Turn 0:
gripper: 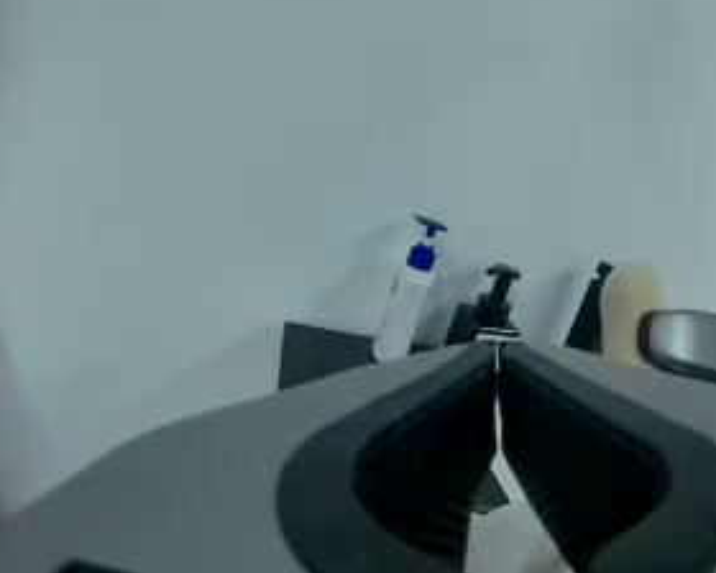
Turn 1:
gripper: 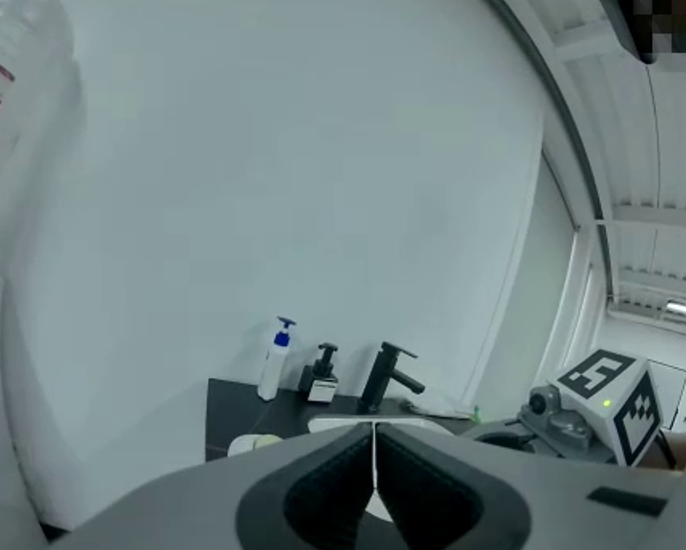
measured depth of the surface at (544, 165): 1384mm
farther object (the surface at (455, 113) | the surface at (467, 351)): The surface at (467, 351)
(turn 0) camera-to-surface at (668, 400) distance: 65mm
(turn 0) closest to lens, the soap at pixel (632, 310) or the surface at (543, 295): The soap at pixel (632, 310)
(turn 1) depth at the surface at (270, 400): 453mm
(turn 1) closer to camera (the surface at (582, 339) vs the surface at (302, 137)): The surface at (302, 137)
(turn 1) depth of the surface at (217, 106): 432mm
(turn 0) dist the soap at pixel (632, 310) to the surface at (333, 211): 351mm
